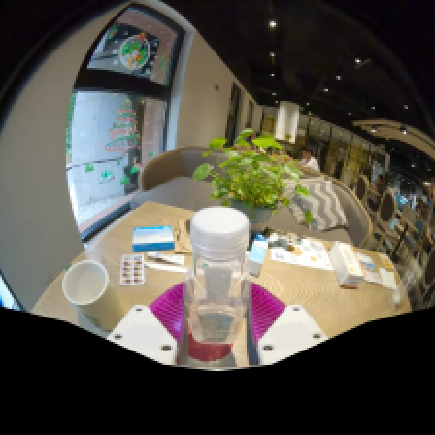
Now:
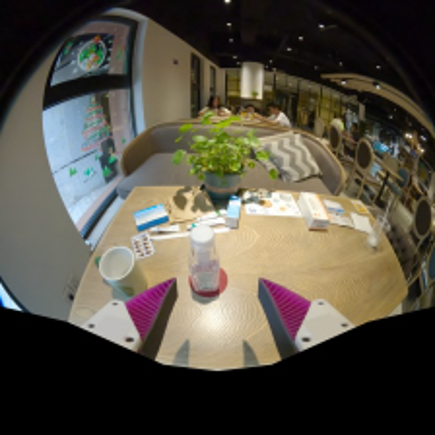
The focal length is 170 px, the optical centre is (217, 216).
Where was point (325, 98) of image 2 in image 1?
[354, 147]
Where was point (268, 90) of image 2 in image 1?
[301, 134]
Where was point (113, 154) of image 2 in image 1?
[136, 165]
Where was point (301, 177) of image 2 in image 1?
[328, 227]
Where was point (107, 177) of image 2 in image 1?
[127, 189]
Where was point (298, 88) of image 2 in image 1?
[330, 135]
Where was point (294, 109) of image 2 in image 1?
[323, 158]
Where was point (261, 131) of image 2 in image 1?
hidden
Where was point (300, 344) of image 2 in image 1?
on the gripper
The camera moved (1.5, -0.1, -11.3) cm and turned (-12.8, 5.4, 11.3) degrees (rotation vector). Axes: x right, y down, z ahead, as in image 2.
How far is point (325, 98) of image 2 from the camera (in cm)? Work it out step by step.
In image 1: (354, 147)
Lens distortion: too large to triangulate
Depth by eye ≈ 391.6 cm
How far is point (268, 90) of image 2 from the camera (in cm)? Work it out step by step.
In image 1: (301, 134)
Lens distortion: too large to triangulate
Depth by eye ≈ 441.5 cm
